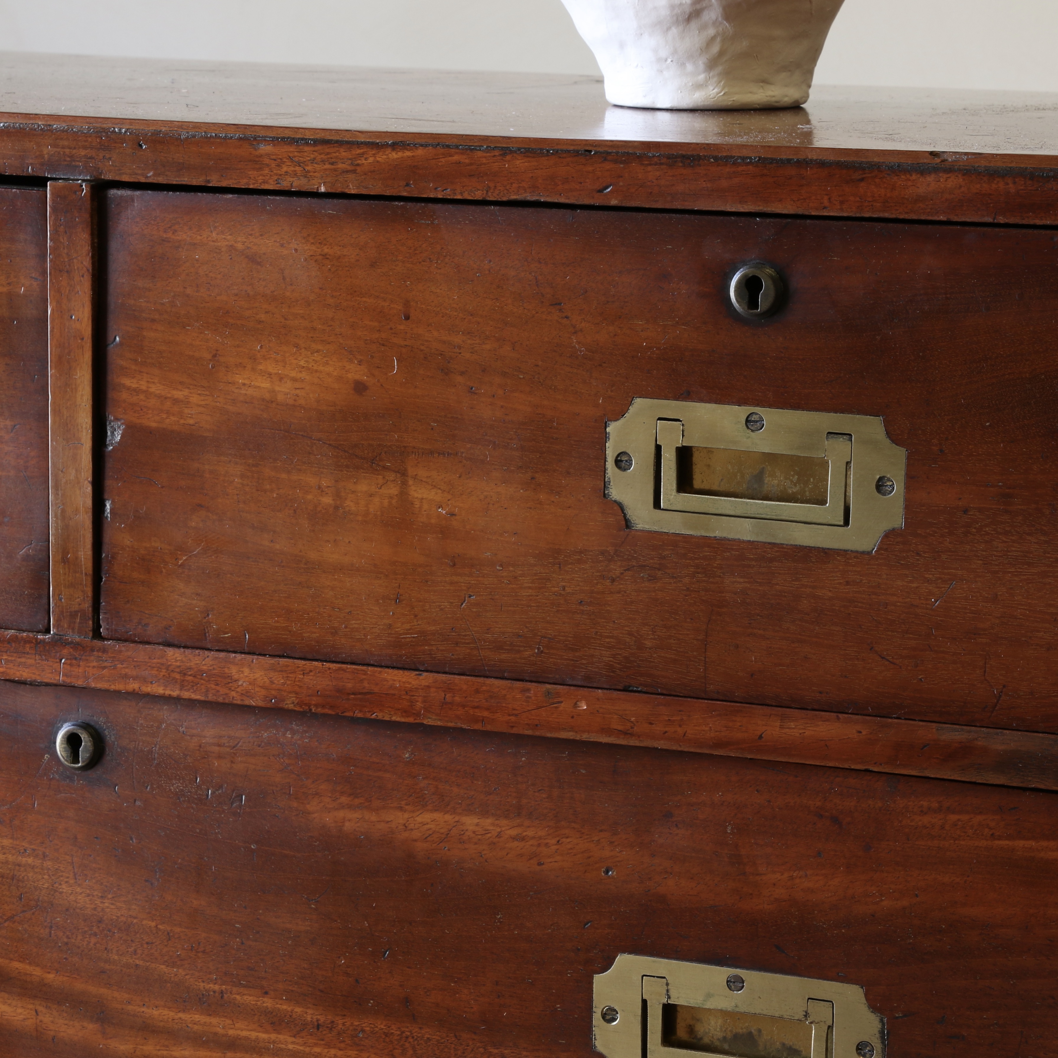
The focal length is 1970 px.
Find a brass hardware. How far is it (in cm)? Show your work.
Location: (755, 473)
Edge pixels: (607, 458), (901, 488)
Apparent size = √((901 - 607)² + (488 - 458)²) = 296 px
True size ≈ 9.7 cm
Distance from the camera = focal length · true size / apparent size = 1970 · 9.7 / 296 = 64.6 cm
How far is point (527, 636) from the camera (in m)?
0.67
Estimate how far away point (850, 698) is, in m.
0.65
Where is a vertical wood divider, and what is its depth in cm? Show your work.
Location: (70, 403)
Edge pixels: (70, 184), (73, 635)
Apparent size = √((73 - 70)² + (635 - 184)²) = 451 px
True size ≈ 15.7 cm
Distance from the camera = focal length · true size / apparent size = 1970 · 15.7 / 451 = 68.6 cm
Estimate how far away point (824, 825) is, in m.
0.67
